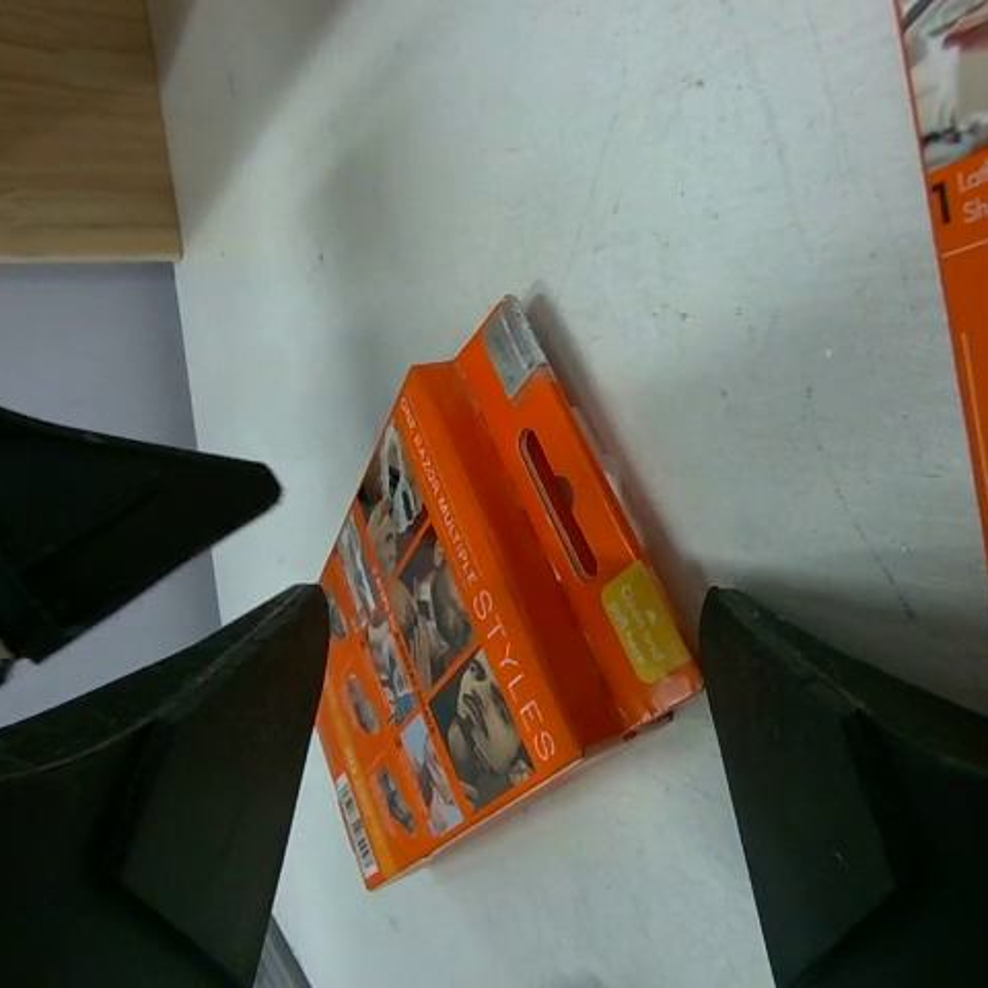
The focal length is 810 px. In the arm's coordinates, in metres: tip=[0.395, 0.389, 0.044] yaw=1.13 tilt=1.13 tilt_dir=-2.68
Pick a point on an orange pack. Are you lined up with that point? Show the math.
Orange pack: pixel (505, 643)
Spot straight below the gripper: (589, 572)
Offset right in the image ≈ -0.010 m
Offset up in the image ≈ -0.016 m
Image right, in the arm's axes = (cos(yaw), sin(yaw)) = (cos(1.13), sin(1.13)) = (0.427, 0.904)
Image up, in the arm's axes = (-sin(yaw), cos(yaw)) = (-0.904, 0.427)
Move = offset right × image right + offset up × image up = -0.010 × (0.427, 0.904) + (-0.016) × (-0.904, 0.427) = (0.010, -0.016) m
Target = tip + move = (0.395, 0.389) + (0.010, -0.016) = (0.405, 0.373) m
Length of the move = √(0.010² + (-0.016)²) = 0.019 m
Lined up (within 0.02 m)? 0.019 < 0.02, so yes
